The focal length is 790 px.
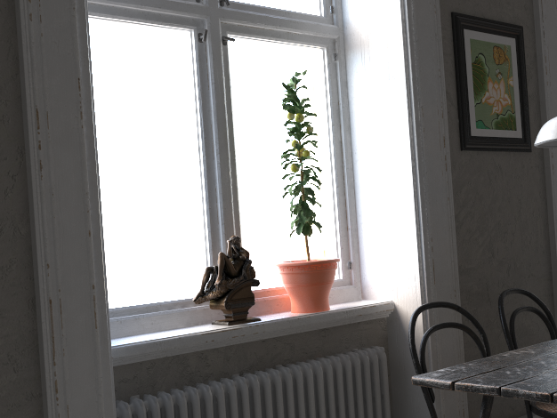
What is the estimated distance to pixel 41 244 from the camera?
2296mm

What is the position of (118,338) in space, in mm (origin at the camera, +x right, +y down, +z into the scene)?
(-547, 449, 2810)

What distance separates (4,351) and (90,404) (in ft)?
0.94

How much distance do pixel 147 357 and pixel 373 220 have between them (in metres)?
1.21

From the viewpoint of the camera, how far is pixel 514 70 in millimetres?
3692

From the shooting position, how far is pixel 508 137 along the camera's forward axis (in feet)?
11.9

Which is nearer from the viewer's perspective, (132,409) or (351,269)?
(132,409)

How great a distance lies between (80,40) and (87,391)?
1.02 metres

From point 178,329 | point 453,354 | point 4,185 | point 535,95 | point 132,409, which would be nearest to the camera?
point 4,185

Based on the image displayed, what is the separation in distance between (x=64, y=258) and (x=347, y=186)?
1.51 metres

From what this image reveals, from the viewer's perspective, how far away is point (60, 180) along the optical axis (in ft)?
7.70

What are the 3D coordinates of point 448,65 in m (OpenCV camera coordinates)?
(0.74, -0.63, 3.42)

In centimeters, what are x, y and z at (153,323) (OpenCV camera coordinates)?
(-45, 41, 292)

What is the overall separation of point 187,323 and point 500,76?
6.06 feet

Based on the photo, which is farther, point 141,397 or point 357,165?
point 357,165

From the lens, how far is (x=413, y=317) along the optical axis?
2955 mm

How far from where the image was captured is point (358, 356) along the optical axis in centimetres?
315

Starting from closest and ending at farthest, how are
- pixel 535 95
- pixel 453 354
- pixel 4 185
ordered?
1. pixel 4 185
2. pixel 453 354
3. pixel 535 95

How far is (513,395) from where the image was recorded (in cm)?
222

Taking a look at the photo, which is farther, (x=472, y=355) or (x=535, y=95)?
(x=535, y=95)

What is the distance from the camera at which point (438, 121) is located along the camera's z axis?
10.9ft

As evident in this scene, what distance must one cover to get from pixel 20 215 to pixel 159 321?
2.61ft

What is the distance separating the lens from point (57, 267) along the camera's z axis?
232cm
